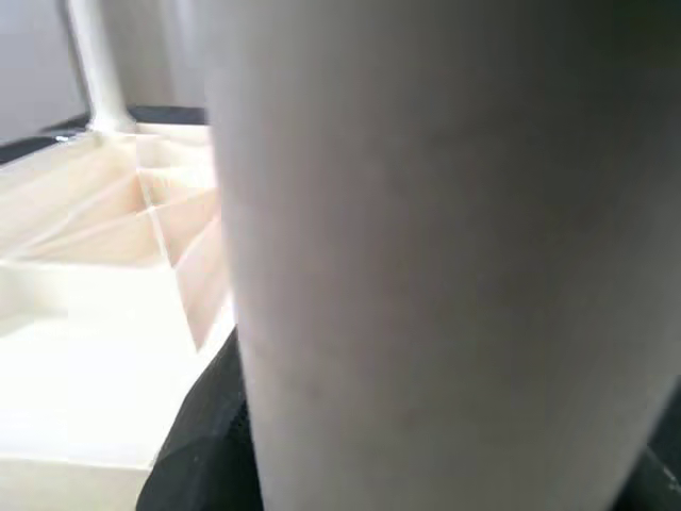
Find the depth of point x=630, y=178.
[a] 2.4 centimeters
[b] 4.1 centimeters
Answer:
[b]
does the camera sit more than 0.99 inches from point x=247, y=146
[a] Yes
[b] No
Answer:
[a]
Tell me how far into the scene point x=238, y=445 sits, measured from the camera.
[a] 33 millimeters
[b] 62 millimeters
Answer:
[b]
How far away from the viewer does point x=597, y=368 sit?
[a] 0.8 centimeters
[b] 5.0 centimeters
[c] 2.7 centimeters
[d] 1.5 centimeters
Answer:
[b]
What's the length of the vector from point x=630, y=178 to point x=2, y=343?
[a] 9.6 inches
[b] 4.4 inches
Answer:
[a]
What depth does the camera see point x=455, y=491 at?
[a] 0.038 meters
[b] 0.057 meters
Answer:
[b]
